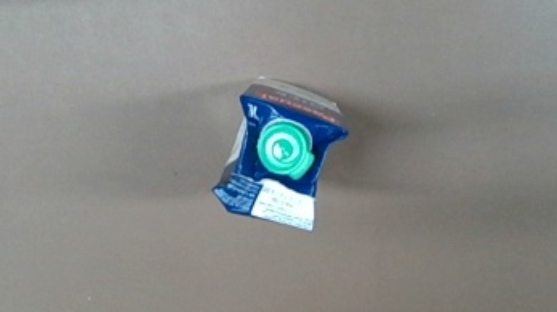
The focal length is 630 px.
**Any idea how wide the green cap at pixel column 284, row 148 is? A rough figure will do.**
approximately 0.03 metres

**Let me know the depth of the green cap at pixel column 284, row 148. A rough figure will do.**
approximately 0.37 metres

